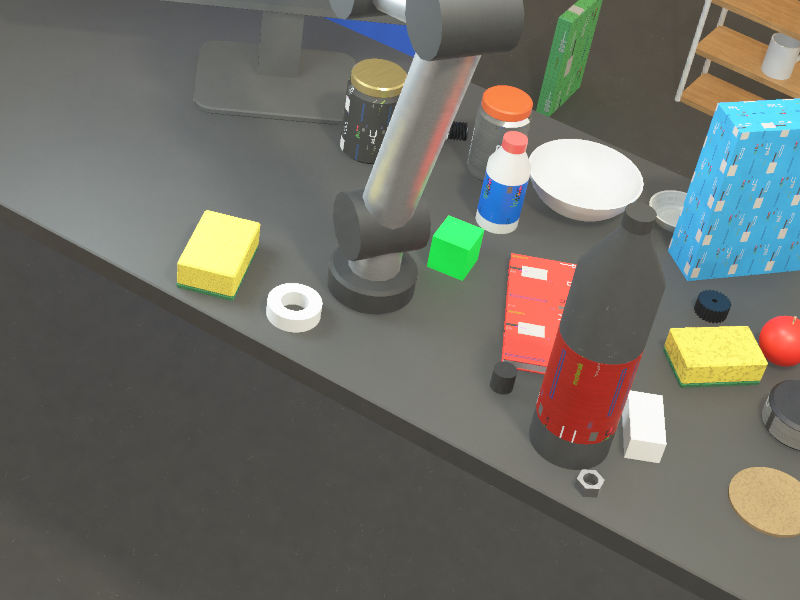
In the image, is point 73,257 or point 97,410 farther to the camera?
point 97,410

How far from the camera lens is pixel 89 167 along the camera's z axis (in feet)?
5.865

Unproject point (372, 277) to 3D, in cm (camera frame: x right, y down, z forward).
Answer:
(-3.1, -2.6, 164.4)

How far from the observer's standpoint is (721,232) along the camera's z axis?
5.712 feet

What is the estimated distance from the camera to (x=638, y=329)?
139.4 cm

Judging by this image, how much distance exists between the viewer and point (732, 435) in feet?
5.219

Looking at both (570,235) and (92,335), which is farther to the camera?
(92,335)

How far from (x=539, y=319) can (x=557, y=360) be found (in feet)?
0.728

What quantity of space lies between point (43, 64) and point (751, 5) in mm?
1959

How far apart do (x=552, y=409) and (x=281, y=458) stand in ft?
3.579

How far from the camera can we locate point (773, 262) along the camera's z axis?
180.6 cm

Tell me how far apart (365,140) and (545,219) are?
25.0 centimetres

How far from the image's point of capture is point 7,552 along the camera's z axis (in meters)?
2.272

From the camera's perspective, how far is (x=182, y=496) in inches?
94.72

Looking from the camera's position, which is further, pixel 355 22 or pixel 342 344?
pixel 355 22

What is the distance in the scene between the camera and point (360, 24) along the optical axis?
8.995 feet

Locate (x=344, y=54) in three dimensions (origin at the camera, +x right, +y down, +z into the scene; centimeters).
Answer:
(-7.9, -34.7, 204.6)
